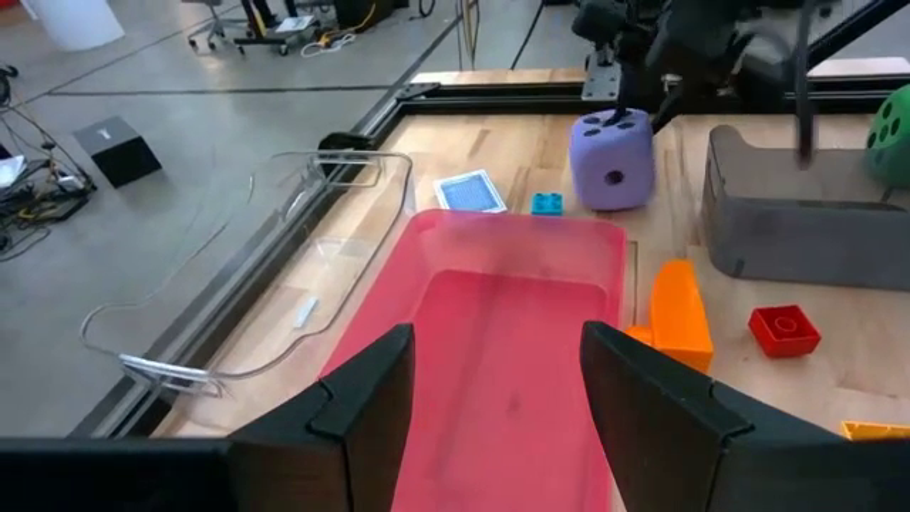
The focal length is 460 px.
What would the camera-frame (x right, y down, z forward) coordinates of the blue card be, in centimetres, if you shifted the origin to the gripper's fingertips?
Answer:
(0.1, -9.6, 41.2)
